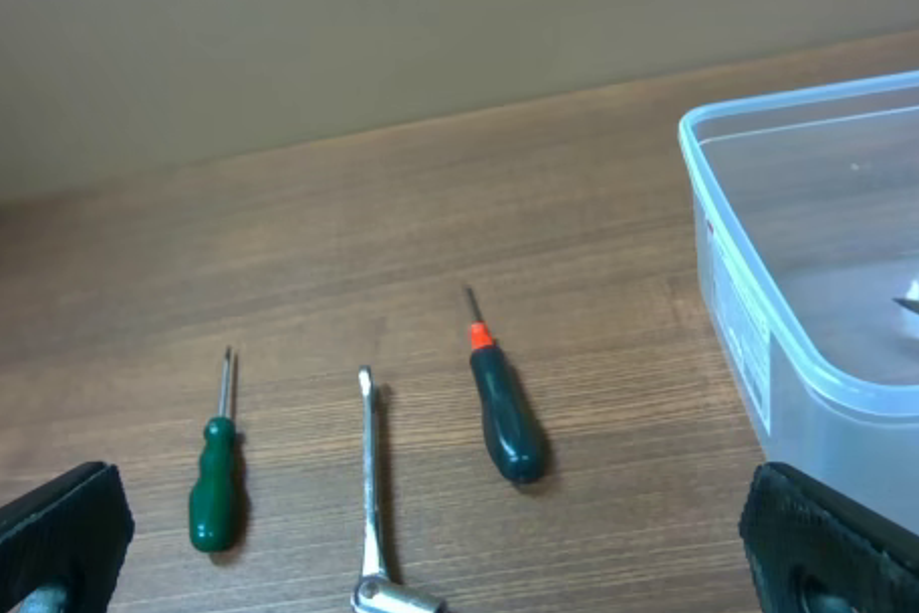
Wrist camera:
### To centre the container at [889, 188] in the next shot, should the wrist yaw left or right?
Right.

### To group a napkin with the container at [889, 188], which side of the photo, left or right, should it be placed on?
Right.

